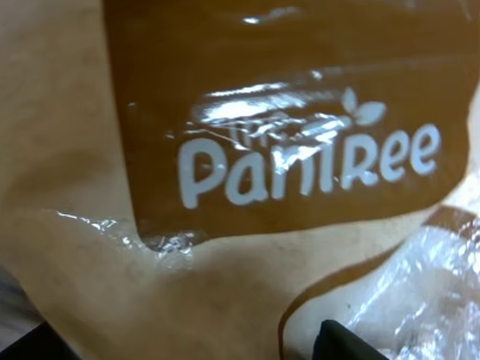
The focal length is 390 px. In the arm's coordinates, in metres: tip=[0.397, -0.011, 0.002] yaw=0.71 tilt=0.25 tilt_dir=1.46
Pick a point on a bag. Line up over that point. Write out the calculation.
Bag: pixel (232, 160)
Going straight down, the gripper lands at: (189, 338)
Error right in the image ≈ 0.009 m
Error up in the image ≈ 0.043 m
Image right, in the arm's axes = (cos(yaw), sin(yaw)) = (cos(0.71), sin(0.71)) = (0.758, 0.652)
Image up, in the arm's axes = (-sin(yaw), cos(yaw)) = (-0.652, 0.758)
Move = error right · image right + error up · image up = 0.009 · (0.758, 0.652) + 0.043 · (-0.652, 0.758) = (-0.021, 0.038) m
Goal = tip + move = (0.397, -0.011) + (-0.021, 0.038) = (0.376, 0.027) m
Distance to move = √((-0.021)² + 0.038²) = 0.043 m
Lined up before moving (within 0.02 m)? 0.043 ≥ 0.02, so no
